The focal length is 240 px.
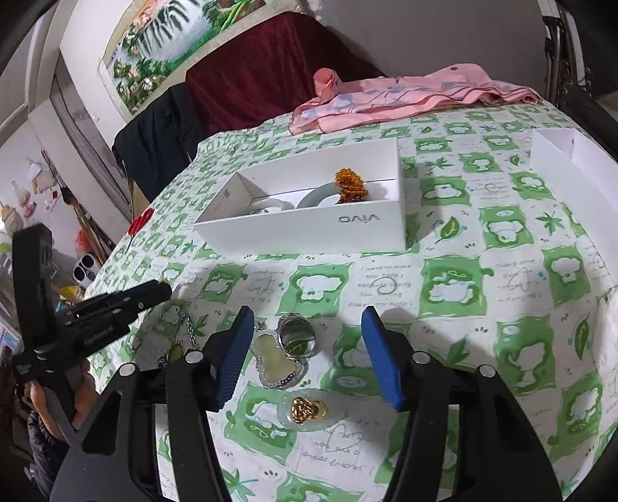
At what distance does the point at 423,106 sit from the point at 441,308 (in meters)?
0.338

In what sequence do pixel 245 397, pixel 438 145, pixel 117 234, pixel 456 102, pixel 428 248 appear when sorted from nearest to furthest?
pixel 245 397 < pixel 428 248 < pixel 438 145 < pixel 456 102 < pixel 117 234

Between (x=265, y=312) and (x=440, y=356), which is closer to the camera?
(x=440, y=356)

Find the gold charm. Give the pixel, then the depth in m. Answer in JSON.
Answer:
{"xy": [308, 409], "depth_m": 0.105}

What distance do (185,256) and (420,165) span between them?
0.936ft

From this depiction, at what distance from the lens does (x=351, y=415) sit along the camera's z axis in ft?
0.325

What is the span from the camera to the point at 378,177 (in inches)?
8.46

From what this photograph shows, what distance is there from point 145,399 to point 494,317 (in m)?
0.165

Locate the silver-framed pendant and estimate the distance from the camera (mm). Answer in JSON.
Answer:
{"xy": [275, 363], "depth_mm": 134}

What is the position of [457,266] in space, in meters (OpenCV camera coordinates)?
(0.095, 0.009, 0.129)

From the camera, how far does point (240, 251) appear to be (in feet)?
0.717

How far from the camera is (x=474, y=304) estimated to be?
0.109 meters

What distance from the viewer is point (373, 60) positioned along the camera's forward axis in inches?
20.64

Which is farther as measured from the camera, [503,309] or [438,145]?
[438,145]

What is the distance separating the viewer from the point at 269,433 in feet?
0.342

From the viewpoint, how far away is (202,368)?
6.9cm

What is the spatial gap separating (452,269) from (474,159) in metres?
0.150

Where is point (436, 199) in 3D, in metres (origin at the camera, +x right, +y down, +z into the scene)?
(0.108, -0.045, 0.174)

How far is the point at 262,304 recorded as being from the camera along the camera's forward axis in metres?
0.171
